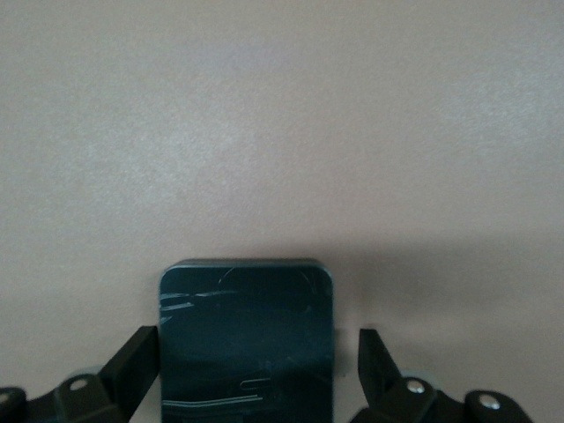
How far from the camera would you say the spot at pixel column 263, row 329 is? Roughly 0.142 m from the viewpoint.
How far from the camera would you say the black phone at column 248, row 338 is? Roughly 0.142 m from the viewpoint.
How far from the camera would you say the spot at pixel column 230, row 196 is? Roughly 0.155 m from the viewpoint.
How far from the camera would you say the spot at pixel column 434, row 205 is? Roughly 0.156 m from the viewpoint.
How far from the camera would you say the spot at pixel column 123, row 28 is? Roughly 0.155 m from the viewpoint.
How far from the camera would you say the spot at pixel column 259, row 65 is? Roughly 0.156 m from the viewpoint.
